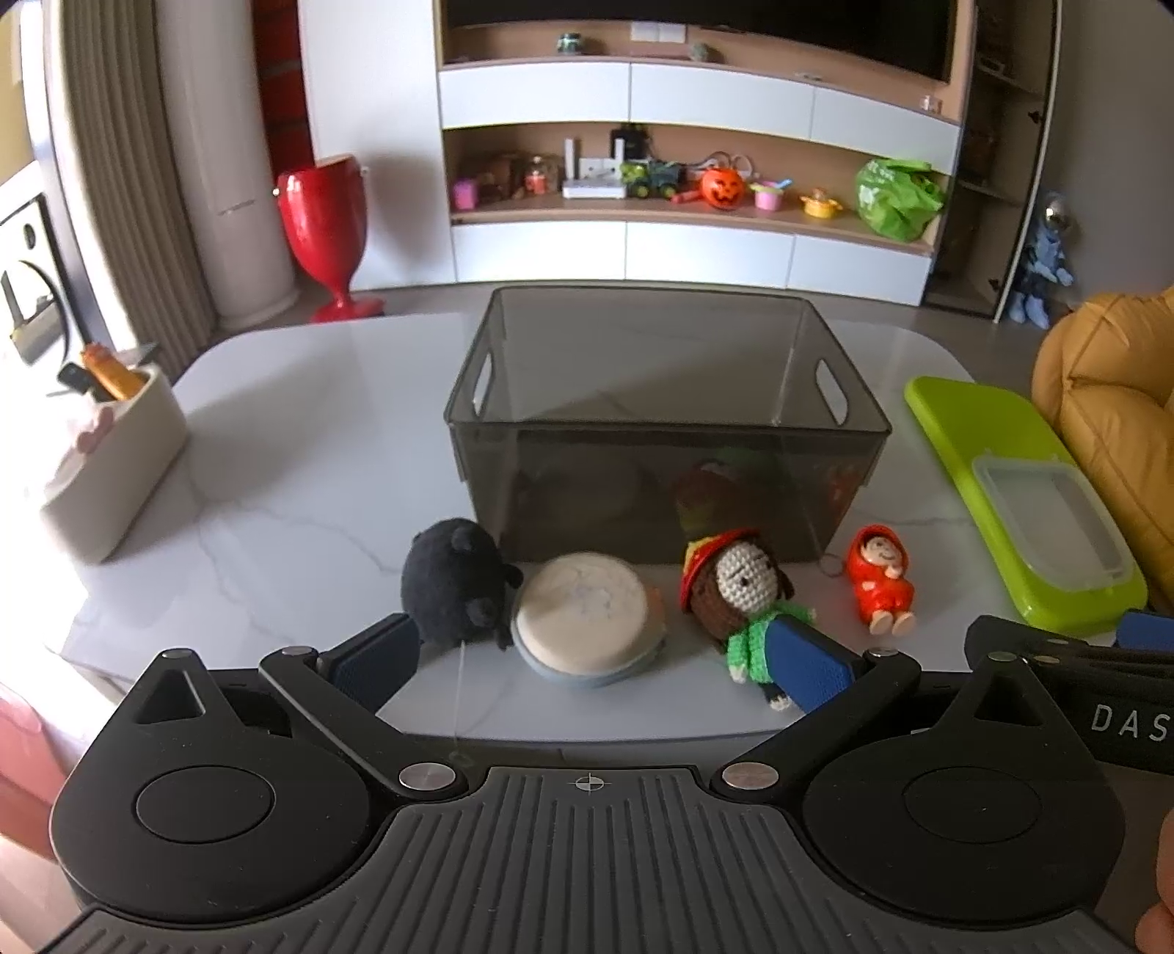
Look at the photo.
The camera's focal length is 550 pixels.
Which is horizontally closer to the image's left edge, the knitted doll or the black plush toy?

the black plush toy

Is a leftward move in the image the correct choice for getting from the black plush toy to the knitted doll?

no

